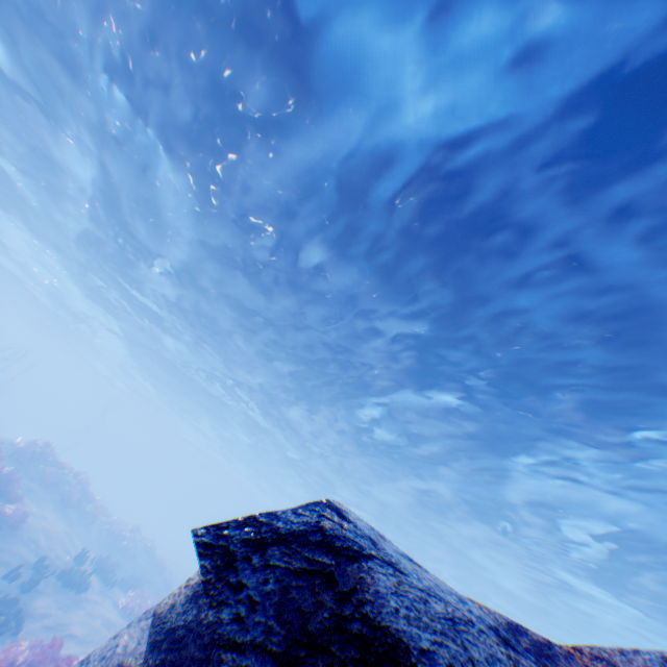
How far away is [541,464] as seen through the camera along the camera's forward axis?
13797 millimetres

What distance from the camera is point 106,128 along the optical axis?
39.9 ft

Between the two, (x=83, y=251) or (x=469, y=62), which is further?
(x=83, y=251)

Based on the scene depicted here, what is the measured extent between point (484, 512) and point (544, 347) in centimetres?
1489

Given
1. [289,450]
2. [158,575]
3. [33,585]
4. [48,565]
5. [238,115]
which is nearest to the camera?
[238,115]

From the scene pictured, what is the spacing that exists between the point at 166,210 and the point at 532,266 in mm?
13637

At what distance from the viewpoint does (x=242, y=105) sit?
8.91 metres

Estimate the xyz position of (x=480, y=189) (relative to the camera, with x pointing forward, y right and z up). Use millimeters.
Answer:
(7527, 3328, 3258)

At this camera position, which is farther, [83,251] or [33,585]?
[83,251]

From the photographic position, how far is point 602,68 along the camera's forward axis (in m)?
5.39

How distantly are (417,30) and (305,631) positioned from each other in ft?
27.9

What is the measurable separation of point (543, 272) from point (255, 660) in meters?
9.19

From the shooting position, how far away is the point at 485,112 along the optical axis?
6.51 metres

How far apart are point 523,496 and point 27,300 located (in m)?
55.6

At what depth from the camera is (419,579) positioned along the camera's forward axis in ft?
5.98

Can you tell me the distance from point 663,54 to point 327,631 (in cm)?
820

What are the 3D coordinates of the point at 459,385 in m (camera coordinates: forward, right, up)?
(12.76, 4.80, -1.97)

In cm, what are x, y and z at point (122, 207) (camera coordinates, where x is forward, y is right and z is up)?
(1548, -980, 583)

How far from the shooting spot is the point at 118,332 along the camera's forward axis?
104 ft

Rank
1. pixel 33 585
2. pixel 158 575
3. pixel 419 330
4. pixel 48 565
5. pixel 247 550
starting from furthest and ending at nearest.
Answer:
pixel 158 575 > pixel 48 565 > pixel 33 585 > pixel 419 330 > pixel 247 550

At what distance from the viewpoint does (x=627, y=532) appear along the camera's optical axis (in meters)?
14.2

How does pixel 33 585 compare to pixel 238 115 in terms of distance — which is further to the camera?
pixel 33 585

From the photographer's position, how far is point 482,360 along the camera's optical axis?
11.2 meters
